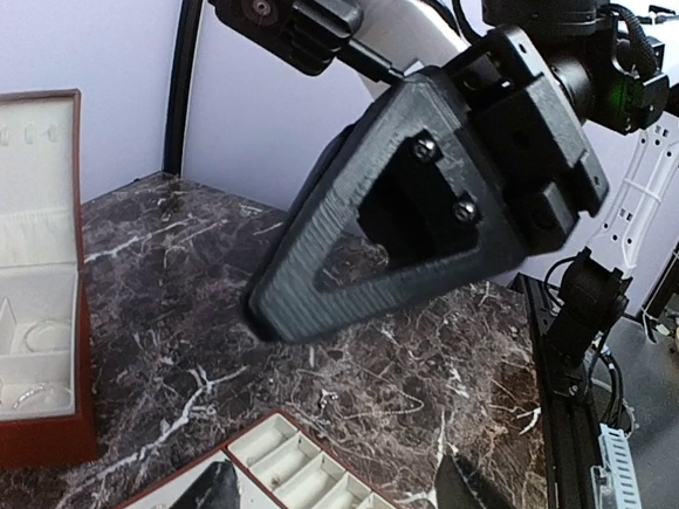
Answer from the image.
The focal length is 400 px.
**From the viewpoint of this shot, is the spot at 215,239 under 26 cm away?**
No

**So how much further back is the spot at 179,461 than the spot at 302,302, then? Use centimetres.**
15.9 cm

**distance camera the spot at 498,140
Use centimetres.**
11.0 cm

